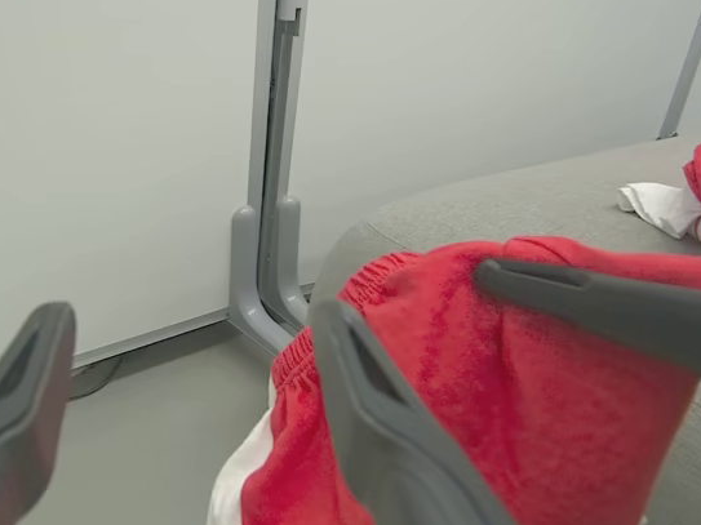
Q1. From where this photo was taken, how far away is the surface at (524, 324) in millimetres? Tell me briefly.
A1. Maybe 190 millimetres.

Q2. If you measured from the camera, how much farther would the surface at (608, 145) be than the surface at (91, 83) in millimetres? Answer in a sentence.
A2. Depth difference is 808 millimetres.

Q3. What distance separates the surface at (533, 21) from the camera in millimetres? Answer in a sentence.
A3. That's 1136 millimetres.

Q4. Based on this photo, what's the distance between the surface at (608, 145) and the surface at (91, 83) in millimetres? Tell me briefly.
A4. Estimated: 1154 millimetres.

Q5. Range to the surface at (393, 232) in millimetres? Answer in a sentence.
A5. It's about 638 millimetres away.

